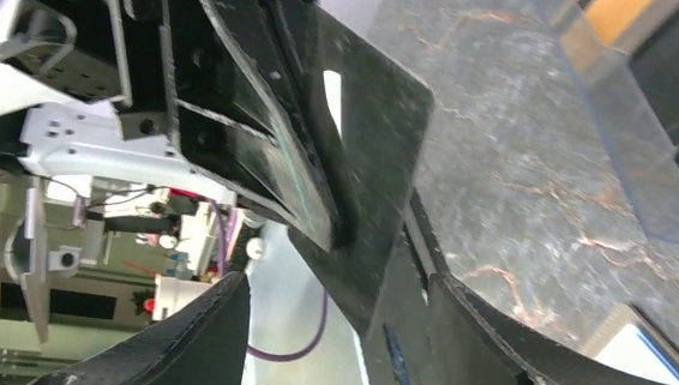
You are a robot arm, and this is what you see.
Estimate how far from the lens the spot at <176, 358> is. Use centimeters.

8.4 cm

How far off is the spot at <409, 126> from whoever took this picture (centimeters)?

12.0 cm

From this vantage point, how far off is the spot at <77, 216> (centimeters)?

89.1 cm

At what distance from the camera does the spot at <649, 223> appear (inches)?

10.3 in

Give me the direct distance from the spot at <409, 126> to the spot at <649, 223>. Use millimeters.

204 mm

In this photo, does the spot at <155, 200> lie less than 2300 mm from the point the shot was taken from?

Yes

